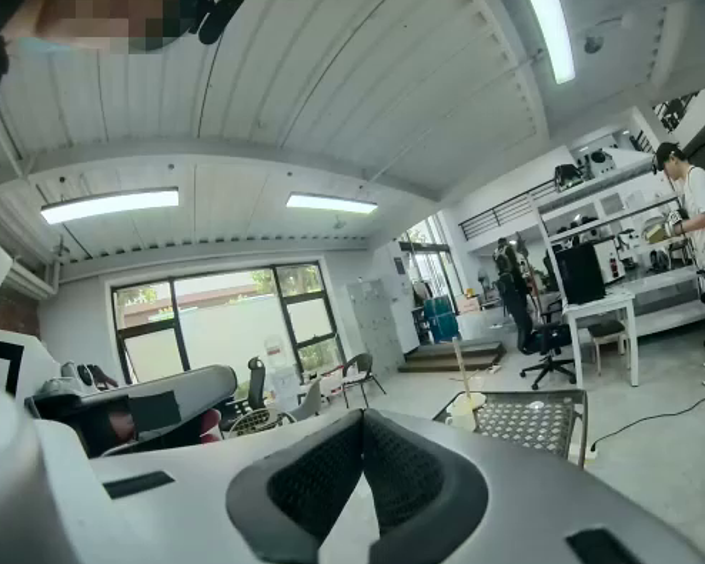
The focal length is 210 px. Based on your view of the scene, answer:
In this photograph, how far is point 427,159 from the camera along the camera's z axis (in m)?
2.48

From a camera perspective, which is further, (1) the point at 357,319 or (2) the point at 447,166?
(1) the point at 357,319

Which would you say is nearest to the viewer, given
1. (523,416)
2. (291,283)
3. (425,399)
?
(523,416)

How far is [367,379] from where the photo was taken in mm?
2633

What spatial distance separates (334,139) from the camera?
1.91m

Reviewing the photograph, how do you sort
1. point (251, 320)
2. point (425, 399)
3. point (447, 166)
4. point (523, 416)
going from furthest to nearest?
point (251, 320) > point (447, 166) > point (425, 399) > point (523, 416)

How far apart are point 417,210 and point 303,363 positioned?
3356mm

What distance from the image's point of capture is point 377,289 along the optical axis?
160.69 inches

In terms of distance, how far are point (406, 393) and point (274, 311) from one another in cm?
247.1

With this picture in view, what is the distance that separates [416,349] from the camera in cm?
409.1

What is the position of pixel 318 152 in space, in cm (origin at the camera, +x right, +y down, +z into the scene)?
(-34.3, -130.1, 201.8)

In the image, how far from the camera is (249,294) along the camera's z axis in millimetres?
3401

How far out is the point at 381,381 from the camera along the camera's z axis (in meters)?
3.39

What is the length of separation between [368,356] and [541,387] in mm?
2150

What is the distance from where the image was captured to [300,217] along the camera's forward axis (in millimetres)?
3150

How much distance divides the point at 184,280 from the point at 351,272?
298.2 centimetres

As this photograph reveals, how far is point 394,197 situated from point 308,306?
2.38m

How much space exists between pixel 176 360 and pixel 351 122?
11.863 ft

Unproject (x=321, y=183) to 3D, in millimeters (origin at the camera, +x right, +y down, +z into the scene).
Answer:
(-376, -1194, 2527)

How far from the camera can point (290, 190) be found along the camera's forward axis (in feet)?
8.14

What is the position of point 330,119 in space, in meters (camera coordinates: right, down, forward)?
(-0.206, -1.412, 1.666)

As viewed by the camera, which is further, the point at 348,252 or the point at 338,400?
the point at 348,252

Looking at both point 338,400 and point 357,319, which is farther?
point 357,319
